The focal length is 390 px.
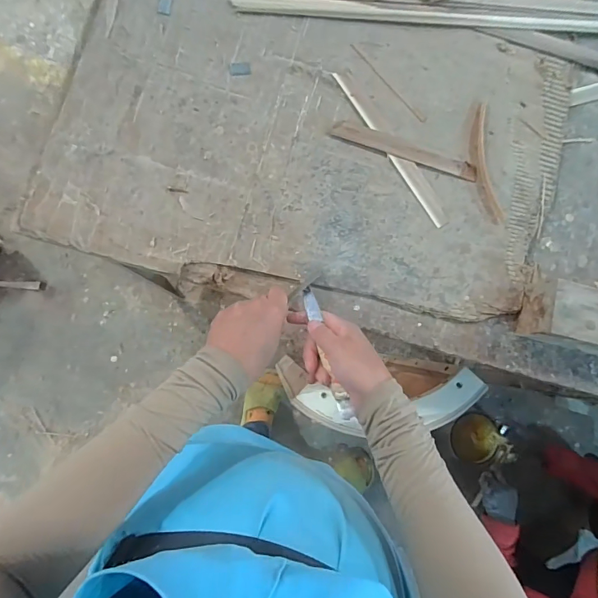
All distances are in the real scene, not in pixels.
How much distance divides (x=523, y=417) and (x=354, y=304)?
3.789ft

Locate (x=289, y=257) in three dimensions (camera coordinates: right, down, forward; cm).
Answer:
(-1.1, -5.0, 46.9)

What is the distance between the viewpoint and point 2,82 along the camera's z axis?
1.34m

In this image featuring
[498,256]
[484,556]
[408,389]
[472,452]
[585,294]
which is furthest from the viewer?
[472,452]

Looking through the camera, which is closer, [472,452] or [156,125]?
[156,125]

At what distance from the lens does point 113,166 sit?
0.46 metres

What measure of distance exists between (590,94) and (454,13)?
0.719 ft

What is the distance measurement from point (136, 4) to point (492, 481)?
1141mm

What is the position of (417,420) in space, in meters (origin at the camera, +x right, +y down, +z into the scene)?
(0.102, 0.105, 0.337)

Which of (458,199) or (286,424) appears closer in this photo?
(458,199)

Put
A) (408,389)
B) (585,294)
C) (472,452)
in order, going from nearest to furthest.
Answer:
(585,294), (408,389), (472,452)

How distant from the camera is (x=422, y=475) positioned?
315mm

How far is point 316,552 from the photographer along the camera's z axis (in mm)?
296

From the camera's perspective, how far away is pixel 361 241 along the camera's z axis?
484 millimetres

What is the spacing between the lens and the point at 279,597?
21.0 cm

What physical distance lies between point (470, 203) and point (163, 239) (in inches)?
15.21

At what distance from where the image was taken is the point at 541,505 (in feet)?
4.40

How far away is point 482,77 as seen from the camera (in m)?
0.52

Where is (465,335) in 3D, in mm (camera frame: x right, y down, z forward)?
(210, 46, 488)

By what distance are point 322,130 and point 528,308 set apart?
338mm

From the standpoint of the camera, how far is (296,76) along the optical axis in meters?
0.49

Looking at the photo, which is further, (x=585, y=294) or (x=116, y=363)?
(x=116, y=363)

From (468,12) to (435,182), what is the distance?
0.24 metres
